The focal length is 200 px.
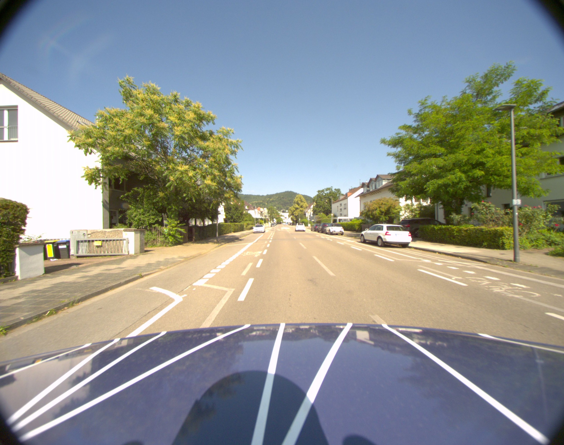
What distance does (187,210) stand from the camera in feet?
49.7

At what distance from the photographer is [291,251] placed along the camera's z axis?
11266 millimetres

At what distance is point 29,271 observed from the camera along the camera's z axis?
567cm

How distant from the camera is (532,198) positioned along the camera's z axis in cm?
1123

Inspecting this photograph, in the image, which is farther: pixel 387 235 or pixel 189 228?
pixel 189 228

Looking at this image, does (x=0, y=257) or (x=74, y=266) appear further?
(x=74, y=266)

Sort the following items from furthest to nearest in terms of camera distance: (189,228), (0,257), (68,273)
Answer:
(189,228) > (68,273) > (0,257)

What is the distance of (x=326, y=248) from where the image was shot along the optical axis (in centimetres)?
1260

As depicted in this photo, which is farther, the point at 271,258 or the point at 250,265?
the point at 271,258

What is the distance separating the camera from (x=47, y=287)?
17.6ft

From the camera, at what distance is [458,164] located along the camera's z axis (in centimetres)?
1175

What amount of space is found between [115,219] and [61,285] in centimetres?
1333

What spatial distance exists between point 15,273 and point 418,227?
73.5 feet

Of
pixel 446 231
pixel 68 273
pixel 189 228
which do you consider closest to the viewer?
pixel 68 273

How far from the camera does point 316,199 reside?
7717 centimetres

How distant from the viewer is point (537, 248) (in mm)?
9398

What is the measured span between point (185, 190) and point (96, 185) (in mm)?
4681

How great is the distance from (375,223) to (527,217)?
1462 centimetres

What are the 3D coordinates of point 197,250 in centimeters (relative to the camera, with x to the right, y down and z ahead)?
(-558, 168, 1292)

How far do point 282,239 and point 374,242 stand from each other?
8920 mm

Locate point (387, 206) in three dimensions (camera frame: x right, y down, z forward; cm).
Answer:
(1240, -218, 2360)

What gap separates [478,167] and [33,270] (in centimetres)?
2084

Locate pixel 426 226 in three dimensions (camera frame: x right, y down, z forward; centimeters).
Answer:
(1068, 13, 1477)
